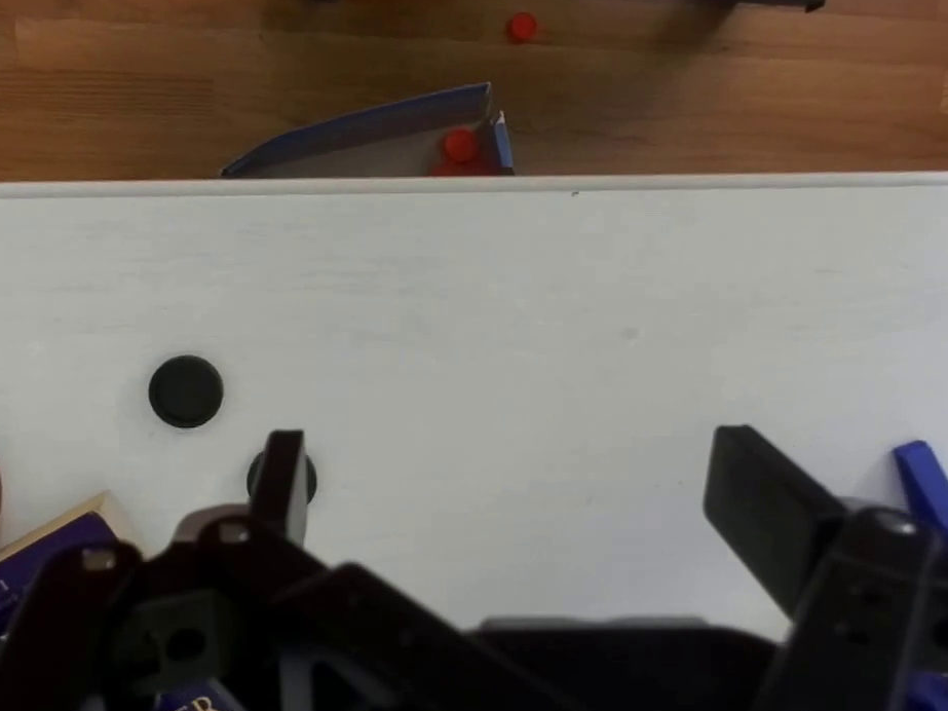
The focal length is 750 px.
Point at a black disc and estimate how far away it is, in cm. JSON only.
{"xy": [185, 390], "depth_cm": 32.8}
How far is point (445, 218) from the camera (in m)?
0.332
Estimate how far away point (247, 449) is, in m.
0.340
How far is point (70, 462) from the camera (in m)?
0.334
